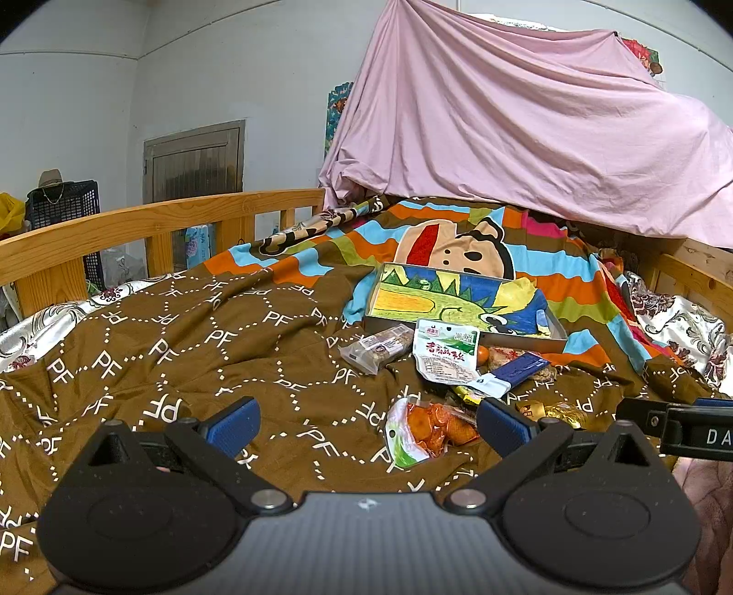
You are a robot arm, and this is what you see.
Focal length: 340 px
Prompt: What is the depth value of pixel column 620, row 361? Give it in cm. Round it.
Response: Approx. 47 cm.

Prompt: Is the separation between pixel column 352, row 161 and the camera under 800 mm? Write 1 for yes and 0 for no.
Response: 0

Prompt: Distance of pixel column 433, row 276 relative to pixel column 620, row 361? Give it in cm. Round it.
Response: Approx. 44 cm.

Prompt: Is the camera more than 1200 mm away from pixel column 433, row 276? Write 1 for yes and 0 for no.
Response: 0

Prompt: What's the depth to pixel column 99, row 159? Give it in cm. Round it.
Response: Approx. 152 cm.

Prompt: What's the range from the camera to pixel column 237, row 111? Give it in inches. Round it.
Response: Approx. 57 in.

